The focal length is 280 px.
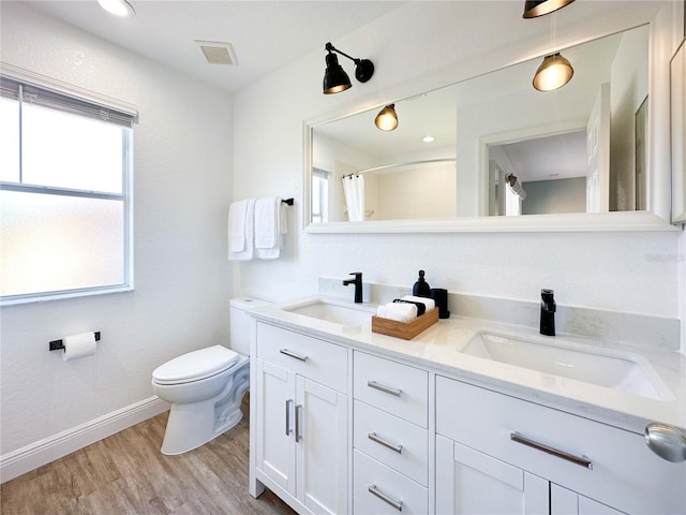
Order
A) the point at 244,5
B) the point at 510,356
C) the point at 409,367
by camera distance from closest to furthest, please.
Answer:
the point at 409,367 < the point at 510,356 < the point at 244,5

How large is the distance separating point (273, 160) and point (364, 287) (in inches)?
45.9

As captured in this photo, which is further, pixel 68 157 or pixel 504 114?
pixel 68 157

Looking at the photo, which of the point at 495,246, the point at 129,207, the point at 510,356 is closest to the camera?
the point at 510,356

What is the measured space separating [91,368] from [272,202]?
148 centimetres

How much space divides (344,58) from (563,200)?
1363 millimetres

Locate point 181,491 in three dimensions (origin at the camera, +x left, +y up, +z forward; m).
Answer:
(0.77, -1.12, 1.36)

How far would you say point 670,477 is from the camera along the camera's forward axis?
54 centimetres

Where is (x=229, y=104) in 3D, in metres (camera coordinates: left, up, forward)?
(0.94, 1.28, 2.37)

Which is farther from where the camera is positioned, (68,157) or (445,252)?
(68,157)

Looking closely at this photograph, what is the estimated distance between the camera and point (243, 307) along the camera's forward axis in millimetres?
2008

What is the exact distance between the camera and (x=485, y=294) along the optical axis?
1.24 m

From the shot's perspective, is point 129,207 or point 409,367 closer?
point 409,367

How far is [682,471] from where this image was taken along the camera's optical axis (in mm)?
537

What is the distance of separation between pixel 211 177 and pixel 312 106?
3.36 feet

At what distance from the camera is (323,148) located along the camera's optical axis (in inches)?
70.3

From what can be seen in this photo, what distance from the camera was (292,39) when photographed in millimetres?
1687

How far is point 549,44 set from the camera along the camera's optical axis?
1.07m

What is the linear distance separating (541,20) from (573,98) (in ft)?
1.09

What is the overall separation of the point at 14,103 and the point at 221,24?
1.15m

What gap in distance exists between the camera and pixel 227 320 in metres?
2.39

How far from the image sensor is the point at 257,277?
7.30 feet

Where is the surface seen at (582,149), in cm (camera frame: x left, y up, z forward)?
(-87, 39, 103)
